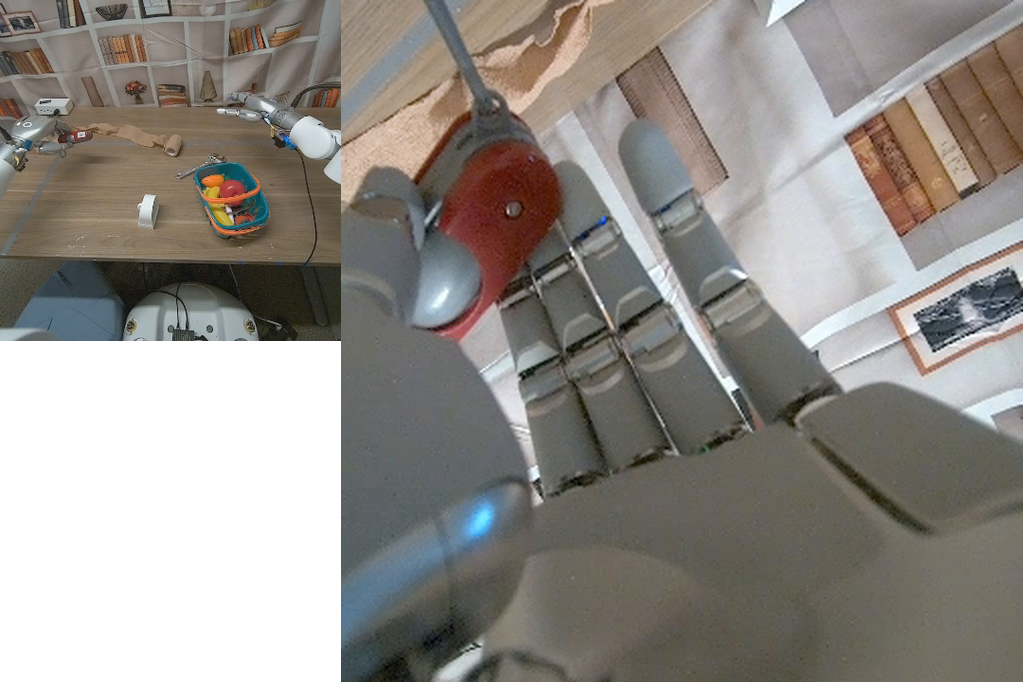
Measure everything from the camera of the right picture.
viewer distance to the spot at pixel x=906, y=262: 50 centimeters
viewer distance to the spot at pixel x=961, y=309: 50 centimeters
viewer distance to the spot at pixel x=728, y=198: 50 centimeters
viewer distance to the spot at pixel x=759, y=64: 47 centimeters
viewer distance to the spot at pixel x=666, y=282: 53 centimeters
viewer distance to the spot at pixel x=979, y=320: 50 centimeters
